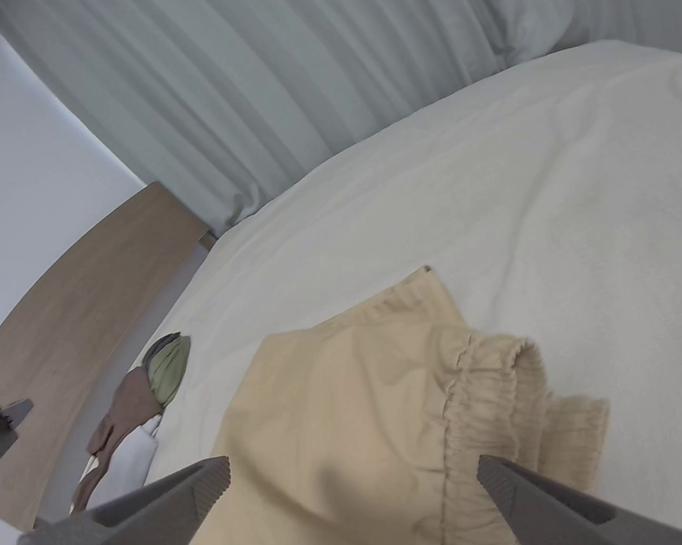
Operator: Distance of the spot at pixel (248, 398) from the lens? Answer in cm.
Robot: Close to 22.2 cm.
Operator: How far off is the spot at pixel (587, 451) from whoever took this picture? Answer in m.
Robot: Its depth is about 0.072 m.
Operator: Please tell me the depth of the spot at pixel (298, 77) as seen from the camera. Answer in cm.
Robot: I'd say 95.3 cm.
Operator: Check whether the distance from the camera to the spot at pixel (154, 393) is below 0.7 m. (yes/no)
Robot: Yes
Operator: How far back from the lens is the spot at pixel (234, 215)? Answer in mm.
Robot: Close to 1335 mm.
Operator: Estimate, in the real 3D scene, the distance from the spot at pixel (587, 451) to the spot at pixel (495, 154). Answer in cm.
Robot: Close to 36.6 cm.
